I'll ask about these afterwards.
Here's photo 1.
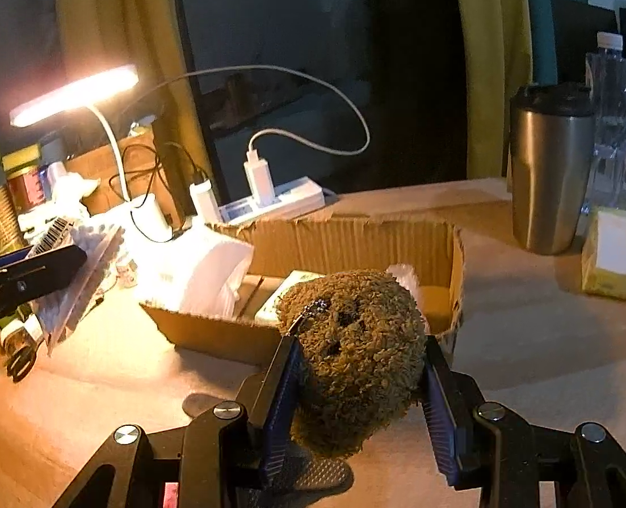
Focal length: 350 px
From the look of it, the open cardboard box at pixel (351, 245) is 12.5 inches from the camera.
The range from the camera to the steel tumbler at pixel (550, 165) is 9.9 inches.
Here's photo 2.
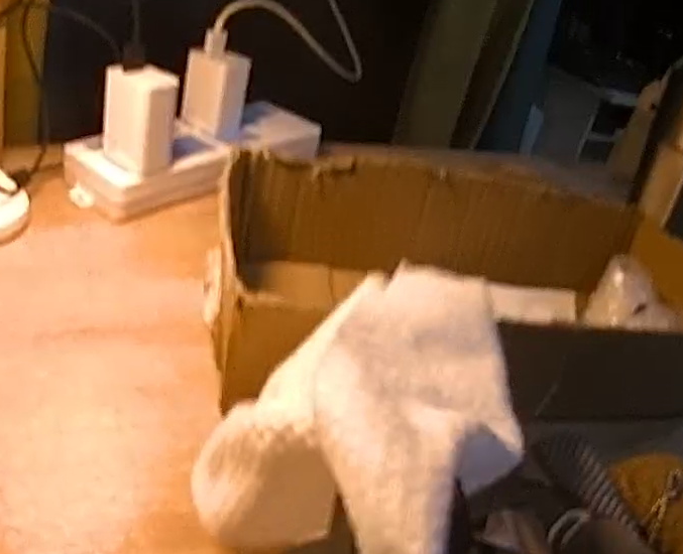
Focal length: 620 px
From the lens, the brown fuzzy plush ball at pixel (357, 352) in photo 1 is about 4.1 inches away.
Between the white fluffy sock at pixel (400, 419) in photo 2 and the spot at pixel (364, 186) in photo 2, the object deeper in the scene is the spot at pixel (364, 186) in photo 2.
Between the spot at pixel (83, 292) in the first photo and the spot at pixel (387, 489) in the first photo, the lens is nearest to the spot at pixel (83, 292) in the first photo.
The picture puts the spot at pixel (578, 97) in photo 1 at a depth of 8.5 inches.
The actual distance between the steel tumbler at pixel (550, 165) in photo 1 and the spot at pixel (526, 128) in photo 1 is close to 1.6 inches.
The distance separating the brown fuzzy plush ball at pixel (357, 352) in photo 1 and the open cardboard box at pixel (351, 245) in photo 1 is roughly 8.6 inches.
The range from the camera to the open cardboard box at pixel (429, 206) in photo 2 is 13.3 inches.
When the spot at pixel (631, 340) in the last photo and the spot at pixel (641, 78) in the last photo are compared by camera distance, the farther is the spot at pixel (641, 78) in the last photo.
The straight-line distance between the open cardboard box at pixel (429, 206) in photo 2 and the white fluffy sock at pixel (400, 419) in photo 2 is 9.4 inches.
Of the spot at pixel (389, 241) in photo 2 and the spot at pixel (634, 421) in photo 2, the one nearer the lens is the spot at pixel (634, 421) in photo 2.
